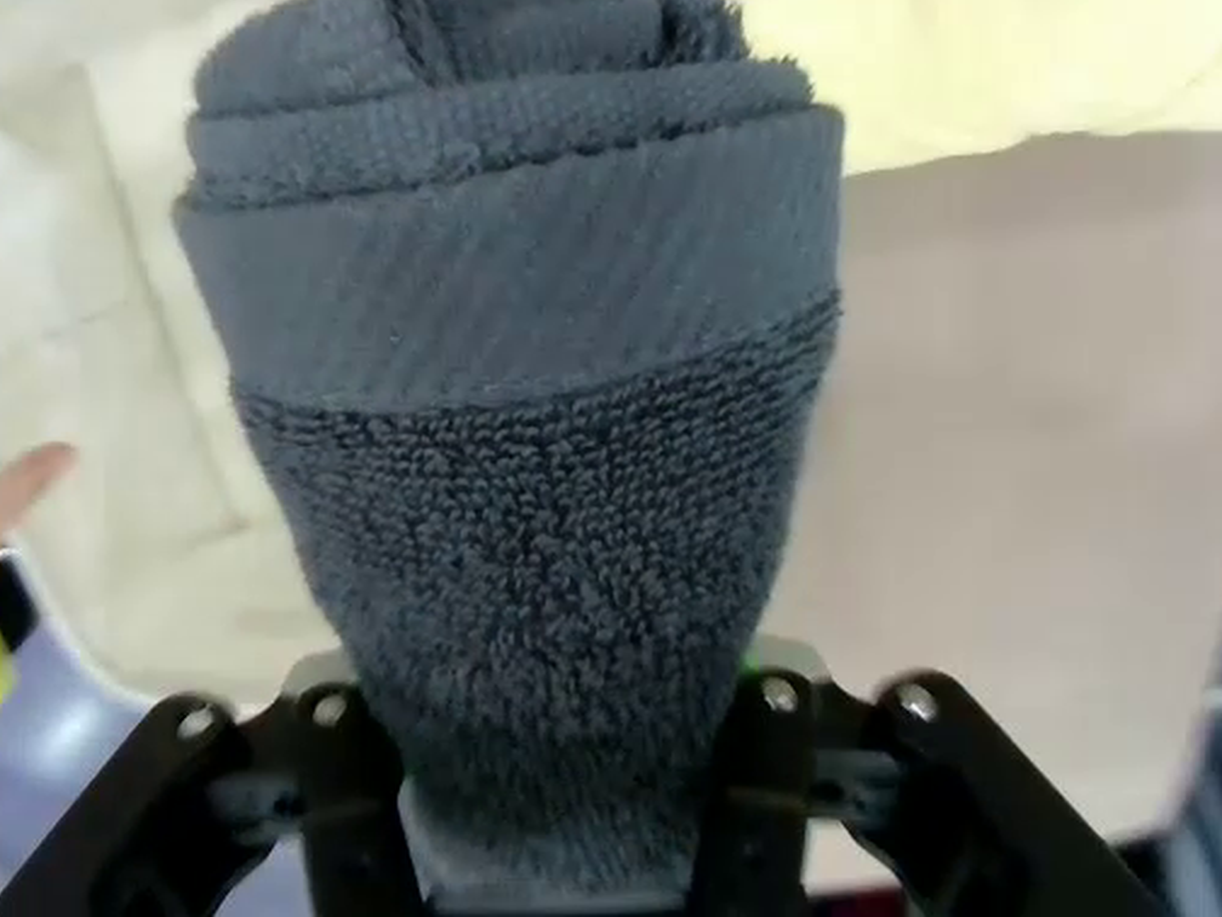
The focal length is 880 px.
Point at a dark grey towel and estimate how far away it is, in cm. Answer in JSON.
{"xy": [524, 411], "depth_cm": 7.5}
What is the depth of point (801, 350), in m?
0.083
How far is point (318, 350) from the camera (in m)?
0.075
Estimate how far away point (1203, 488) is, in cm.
33.5
